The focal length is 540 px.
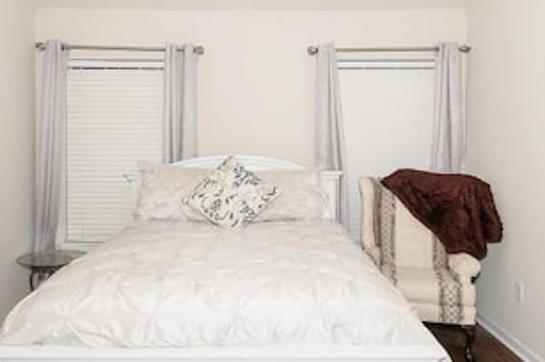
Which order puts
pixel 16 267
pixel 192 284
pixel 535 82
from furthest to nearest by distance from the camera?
pixel 16 267 → pixel 535 82 → pixel 192 284

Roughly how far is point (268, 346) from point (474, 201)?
2125 mm

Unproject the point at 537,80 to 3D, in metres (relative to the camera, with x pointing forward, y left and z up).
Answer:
(3.26, -1.56, 0.60)

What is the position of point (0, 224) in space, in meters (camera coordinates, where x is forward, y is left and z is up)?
(3.64, 1.88, -0.30)

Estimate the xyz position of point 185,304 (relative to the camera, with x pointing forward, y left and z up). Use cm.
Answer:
(199, 33, -46)

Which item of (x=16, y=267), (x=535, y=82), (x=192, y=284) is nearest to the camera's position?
(x=192, y=284)

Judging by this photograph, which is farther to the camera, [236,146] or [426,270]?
[236,146]

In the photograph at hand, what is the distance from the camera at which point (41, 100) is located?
4.19 meters

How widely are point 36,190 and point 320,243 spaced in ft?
8.19

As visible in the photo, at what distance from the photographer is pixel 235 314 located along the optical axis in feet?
6.52

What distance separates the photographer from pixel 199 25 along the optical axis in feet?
14.1

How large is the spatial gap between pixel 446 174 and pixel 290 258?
188 centimetres

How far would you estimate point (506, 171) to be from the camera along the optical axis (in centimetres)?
366

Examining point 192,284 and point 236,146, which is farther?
point 236,146

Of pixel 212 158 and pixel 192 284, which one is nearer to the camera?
pixel 192 284

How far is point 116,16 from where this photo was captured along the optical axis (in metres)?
4.27

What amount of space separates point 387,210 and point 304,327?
196 centimetres

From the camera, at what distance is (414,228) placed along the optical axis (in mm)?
3726

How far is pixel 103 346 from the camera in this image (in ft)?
6.33

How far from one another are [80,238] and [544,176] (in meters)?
3.35

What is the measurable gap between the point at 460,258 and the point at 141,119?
8.51 ft

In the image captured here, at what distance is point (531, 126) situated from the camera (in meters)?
3.32

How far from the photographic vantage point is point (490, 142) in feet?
12.8
